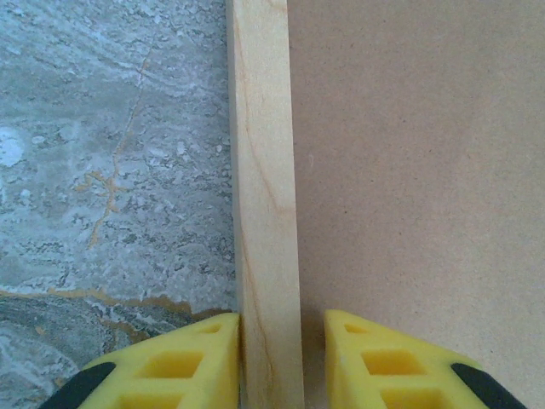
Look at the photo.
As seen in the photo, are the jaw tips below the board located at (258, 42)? yes
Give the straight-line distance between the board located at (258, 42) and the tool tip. approx 7.8 centimeters
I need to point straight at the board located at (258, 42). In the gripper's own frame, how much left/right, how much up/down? left by 0.6 centimeters and up by 7.3 centimeters
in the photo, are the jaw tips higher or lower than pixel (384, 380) higher
